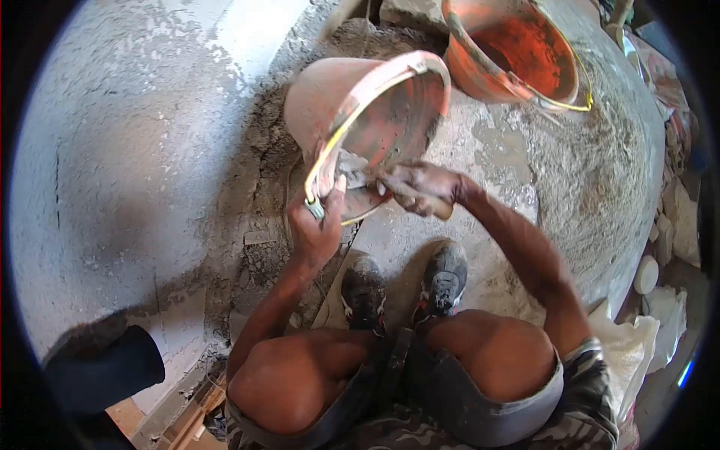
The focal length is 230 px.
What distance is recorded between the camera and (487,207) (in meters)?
0.309

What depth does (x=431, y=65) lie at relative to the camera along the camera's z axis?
0.814ft

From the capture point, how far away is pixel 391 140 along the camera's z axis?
461mm

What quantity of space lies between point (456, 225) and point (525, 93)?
322mm

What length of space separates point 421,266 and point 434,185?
252 mm

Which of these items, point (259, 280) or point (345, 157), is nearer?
point (345, 157)

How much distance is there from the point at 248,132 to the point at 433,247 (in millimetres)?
494

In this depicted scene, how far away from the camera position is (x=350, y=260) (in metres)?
0.540

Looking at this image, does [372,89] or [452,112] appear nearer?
[372,89]

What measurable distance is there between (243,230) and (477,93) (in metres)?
0.635

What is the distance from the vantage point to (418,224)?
50.3cm

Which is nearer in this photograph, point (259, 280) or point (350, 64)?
point (350, 64)

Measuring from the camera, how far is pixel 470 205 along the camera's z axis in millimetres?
330

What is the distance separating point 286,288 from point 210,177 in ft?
1.020

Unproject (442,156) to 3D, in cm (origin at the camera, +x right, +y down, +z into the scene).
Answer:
(16.9, -14.3, 46.3)

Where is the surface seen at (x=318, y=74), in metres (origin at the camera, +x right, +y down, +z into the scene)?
(-0.069, -0.224, 0.290)

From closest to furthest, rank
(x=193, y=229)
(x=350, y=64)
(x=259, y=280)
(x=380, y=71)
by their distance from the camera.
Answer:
(x=380, y=71), (x=350, y=64), (x=193, y=229), (x=259, y=280)

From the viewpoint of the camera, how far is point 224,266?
0.542 m

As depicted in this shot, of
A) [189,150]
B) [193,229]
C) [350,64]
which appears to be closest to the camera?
[350,64]

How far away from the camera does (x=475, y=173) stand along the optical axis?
46.5 cm

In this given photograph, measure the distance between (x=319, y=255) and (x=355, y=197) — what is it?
149mm

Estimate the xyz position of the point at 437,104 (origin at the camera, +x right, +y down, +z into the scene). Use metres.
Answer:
(0.138, -0.224, 0.381)

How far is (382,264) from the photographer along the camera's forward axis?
21.07 inches
